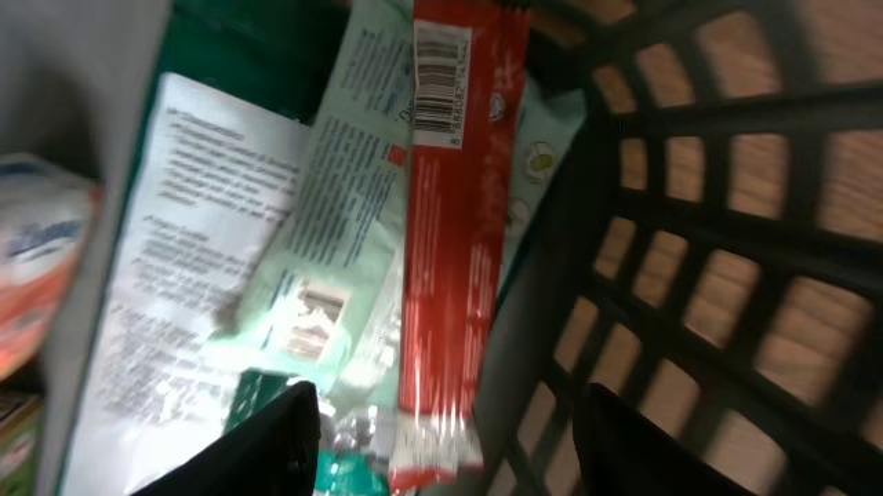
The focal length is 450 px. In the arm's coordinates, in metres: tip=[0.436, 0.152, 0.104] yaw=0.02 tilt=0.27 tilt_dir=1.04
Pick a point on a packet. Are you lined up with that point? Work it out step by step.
Packet: pixel (47, 197)
Spot straight below the gripper: (422, 331)
Error right in the picture ≈ -0.103 m
Error up in the picture ≈ 0.039 m
Picture right, in the arm's axes = (cos(yaw), sin(yaw)) = (cos(0.02), sin(0.02)) = (1.000, 0.020)
Picture up, in the arm's axes = (-sin(yaw), cos(yaw)) = (-0.020, 1.000)
Move = error right × picture right + error up × picture up = -0.103 × (1.000, 0.020) + 0.039 × (-0.020, 1.000) = (-0.104, 0.037) m
New position = tip + move = (0.436, 0.152) + (-0.104, 0.037) = (0.332, 0.189) m
Distance to move = √((-0.104)² + 0.037²) = 0.110 m
Lined up (within 0.02 m)? 0.110 ≥ 0.02, so no
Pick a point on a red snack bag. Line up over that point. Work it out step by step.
Red snack bag: pixel (471, 35)
Spot straight below the gripper: (422, 331)
Error right in the picture ≈ 0.014 m
Error up in the picture ≈ 0.084 m
Picture right, in the arm's axes = (cos(yaw), sin(yaw)) = (cos(0.02), sin(0.02)) = (1.000, 0.020)
Picture up, in the arm's axes = (-sin(yaw), cos(yaw)) = (-0.020, 1.000)
Move = error right × picture right + error up × picture up = 0.014 × (1.000, 0.020) + 0.084 × (-0.020, 1.000) = (0.012, 0.084) m
New position = tip + move = (0.436, 0.152) + (0.012, 0.084) = (0.448, 0.236) m
Distance to move = √(0.012² + 0.084²) = 0.085 m
Lined up to begin with (within 0.02 m)? 0.085 ≥ 0.02, so no
